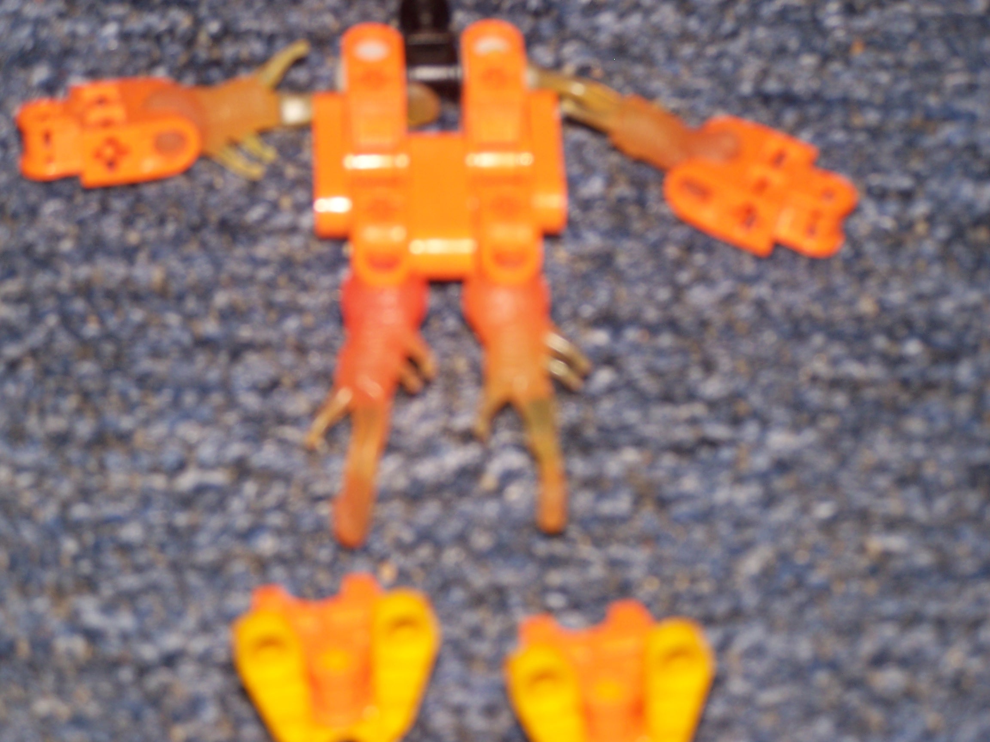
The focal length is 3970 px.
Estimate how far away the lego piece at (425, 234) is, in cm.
52.2
